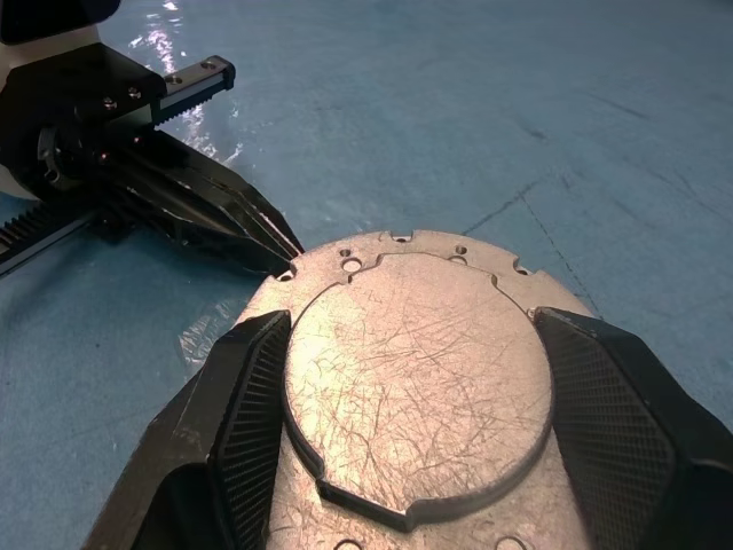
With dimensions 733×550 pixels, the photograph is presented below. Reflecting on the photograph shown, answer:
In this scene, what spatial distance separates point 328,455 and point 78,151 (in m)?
0.128

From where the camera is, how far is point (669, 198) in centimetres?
19.9

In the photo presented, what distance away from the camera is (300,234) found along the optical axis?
7.24 inches

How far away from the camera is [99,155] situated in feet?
0.473

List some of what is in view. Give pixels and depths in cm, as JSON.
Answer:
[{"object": "scratched plain-grey lid", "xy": [418, 379], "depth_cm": 9.0}]

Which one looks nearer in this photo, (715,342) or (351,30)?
(715,342)

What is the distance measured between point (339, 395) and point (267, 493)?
0.070 ft

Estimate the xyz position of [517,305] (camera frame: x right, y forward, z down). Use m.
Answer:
(0.035, 0.102, 0.007)

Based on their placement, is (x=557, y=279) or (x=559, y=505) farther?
(x=557, y=279)

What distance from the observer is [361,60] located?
293 millimetres

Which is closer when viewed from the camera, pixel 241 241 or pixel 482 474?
pixel 482 474

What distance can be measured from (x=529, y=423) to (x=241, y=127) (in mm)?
209

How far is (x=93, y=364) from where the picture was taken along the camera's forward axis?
144 mm

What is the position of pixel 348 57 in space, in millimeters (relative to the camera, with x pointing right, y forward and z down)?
(-9, 296, -143)

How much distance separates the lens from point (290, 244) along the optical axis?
15.1 cm

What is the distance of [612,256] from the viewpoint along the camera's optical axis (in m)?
0.176

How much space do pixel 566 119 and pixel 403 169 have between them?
10.2 cm

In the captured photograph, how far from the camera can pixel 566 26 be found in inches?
13.06
